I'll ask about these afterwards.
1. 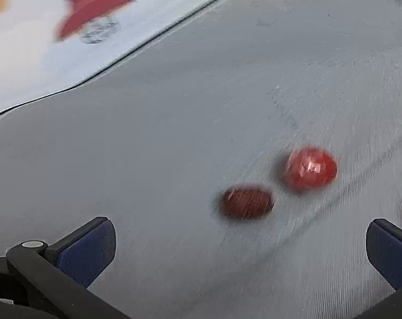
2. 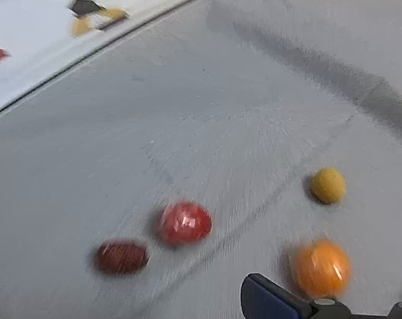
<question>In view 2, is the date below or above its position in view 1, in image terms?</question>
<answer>Below</answer>
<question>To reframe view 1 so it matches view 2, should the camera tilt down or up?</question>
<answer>Up</answer>
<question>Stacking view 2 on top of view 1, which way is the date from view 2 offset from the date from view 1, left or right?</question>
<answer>Left</answer>
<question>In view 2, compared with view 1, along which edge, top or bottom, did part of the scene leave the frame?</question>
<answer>Bottom</answer>
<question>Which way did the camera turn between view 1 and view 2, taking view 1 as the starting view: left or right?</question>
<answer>Right</answer>
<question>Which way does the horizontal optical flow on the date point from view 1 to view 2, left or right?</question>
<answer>Left</answer>
